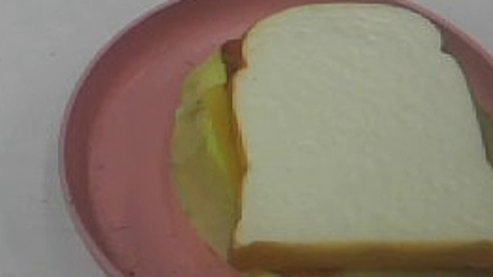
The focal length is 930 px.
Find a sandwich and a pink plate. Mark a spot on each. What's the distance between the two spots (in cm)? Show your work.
Sandwich: pixel (336, 171), depth ≈ 36.9 cm
Pink plate: pixel (132, 219), depth ≈ 41.0 cm
Difference in the image plane ≈ 8.6 cm
Depth difference = 41.0 - 36.9 = 4.1 cm
Distance = √(difference in the image plane² + depth difference²) = √(8.6² + 4.1²) = 9.5 cm
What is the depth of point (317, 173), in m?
0.369
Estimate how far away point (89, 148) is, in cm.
42.8
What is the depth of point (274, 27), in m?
0.420
